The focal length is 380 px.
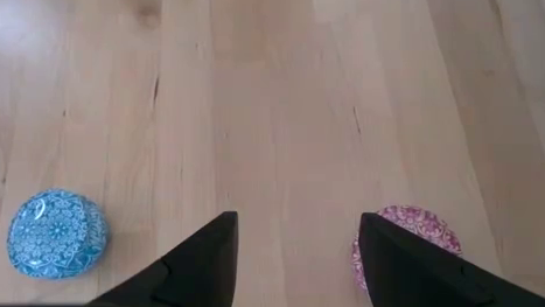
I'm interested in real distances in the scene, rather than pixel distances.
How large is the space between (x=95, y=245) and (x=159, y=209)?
0.170ft

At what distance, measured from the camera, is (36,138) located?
33.0cm

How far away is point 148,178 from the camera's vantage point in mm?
300

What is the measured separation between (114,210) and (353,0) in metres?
0.264

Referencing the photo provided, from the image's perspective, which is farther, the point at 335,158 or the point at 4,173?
the point at 4,173

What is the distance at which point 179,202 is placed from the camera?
0.289m

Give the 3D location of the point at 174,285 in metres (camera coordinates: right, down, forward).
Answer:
(-0.017, 0.022, 0.063)

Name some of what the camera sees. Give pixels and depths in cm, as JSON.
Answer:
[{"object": "pink tin", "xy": [421, 223], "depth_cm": 22.0}]

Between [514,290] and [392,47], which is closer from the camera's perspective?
[514,290]

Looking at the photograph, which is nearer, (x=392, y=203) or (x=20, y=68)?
(x=392, y=203)

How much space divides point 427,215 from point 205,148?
0.556ft

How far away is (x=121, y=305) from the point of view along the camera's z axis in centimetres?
5.6

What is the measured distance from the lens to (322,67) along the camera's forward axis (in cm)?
31.1

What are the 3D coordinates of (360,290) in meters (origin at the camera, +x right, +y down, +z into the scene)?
(0.058, 0.091, 0.248)

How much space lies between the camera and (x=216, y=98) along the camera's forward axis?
0.316m

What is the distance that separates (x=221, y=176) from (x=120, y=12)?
203 millimetres

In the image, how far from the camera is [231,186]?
0.942 ft

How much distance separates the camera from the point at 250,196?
282 mm
